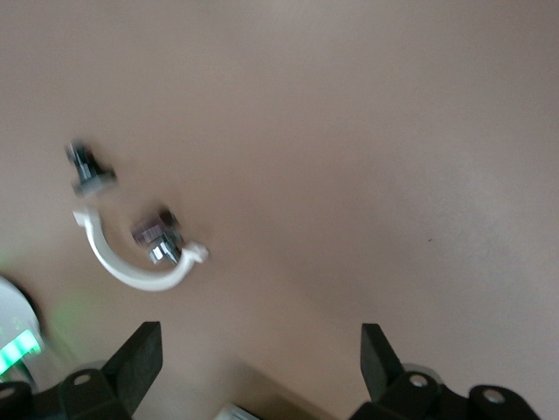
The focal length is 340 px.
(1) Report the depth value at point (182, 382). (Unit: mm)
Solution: Roughly 627 millimeters.
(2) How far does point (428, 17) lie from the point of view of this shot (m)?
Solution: The depth is 0.336 meters.
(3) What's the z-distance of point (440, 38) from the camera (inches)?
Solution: It's 13.4 inches away.
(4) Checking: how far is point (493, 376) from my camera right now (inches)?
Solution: Its depth is about 19.6 inches.
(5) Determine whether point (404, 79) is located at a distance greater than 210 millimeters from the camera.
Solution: yes
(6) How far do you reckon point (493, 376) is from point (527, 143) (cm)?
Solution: Looks like 34.7 centimeters.
